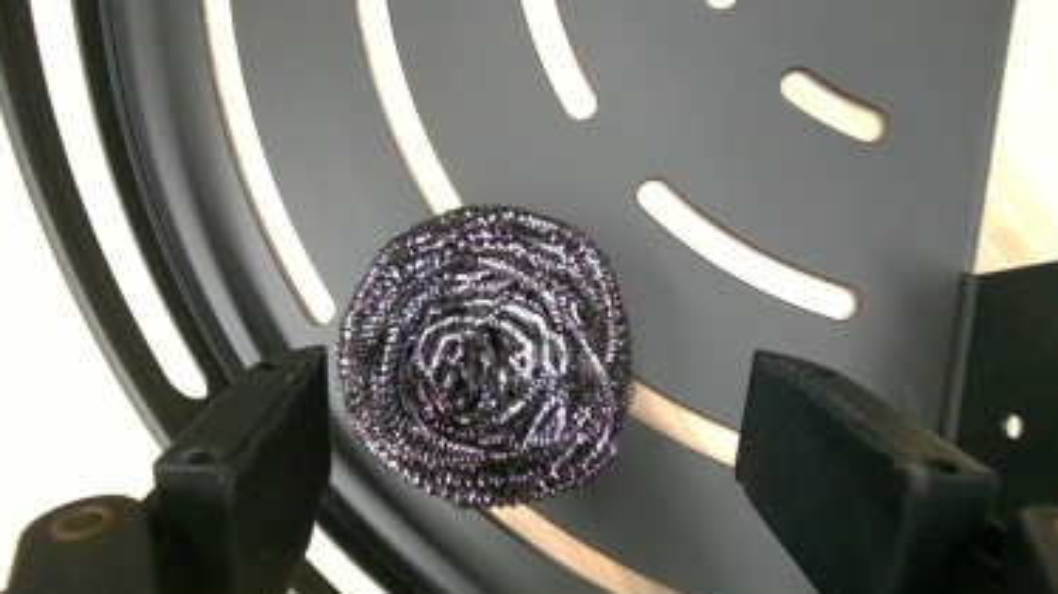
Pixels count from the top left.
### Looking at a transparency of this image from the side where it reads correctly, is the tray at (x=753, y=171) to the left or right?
Right

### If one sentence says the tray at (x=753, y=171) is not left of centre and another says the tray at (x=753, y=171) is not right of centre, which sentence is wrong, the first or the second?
The second

